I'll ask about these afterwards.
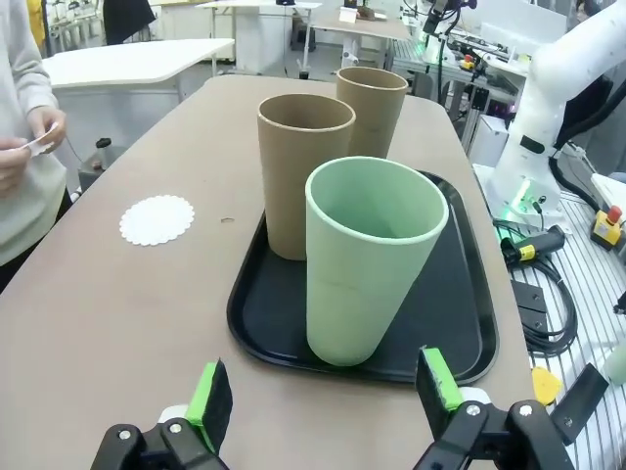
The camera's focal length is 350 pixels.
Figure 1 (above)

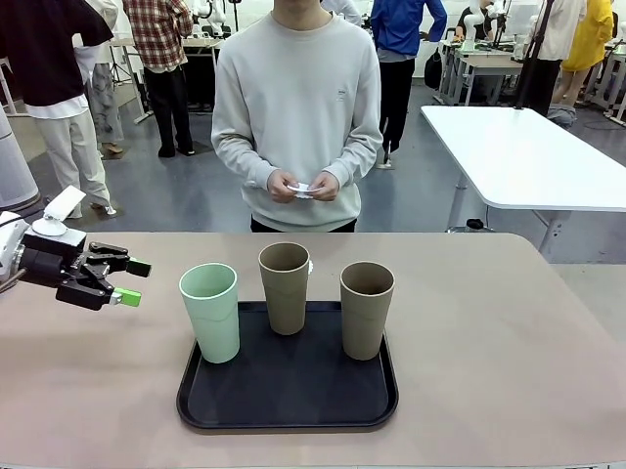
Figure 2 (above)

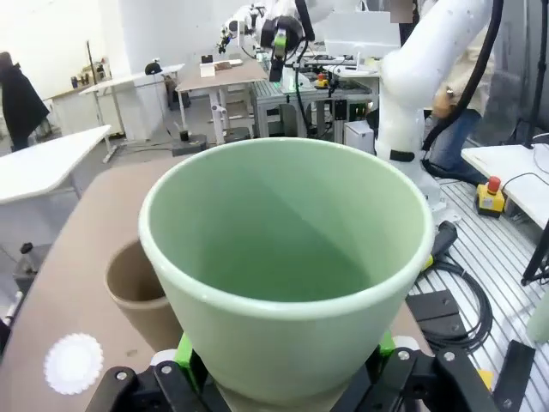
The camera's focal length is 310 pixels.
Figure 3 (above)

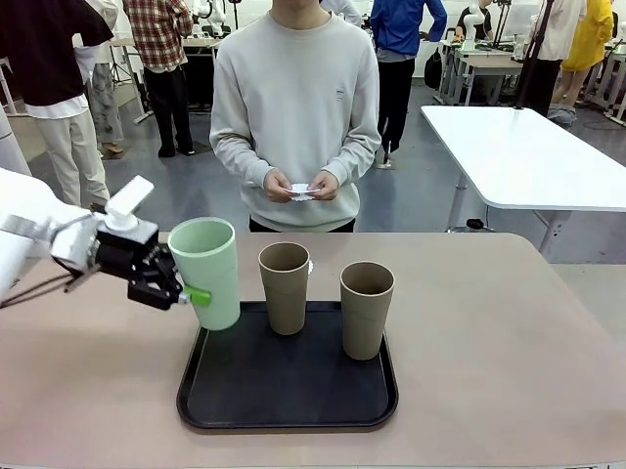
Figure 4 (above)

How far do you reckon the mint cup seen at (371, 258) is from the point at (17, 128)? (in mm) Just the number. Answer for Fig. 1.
608
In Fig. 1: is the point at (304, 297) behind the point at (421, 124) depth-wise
no
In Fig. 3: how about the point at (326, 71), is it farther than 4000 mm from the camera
no
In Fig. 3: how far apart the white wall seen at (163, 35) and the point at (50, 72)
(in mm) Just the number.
1990
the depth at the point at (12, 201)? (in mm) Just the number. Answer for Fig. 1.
431
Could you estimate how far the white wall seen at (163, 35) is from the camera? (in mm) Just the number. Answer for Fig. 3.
4247
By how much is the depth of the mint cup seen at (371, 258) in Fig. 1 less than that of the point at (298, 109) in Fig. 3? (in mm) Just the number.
1844
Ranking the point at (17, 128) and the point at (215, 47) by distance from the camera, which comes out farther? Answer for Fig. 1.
point at (215, 47)
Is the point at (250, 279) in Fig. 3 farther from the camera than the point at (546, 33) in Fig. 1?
no
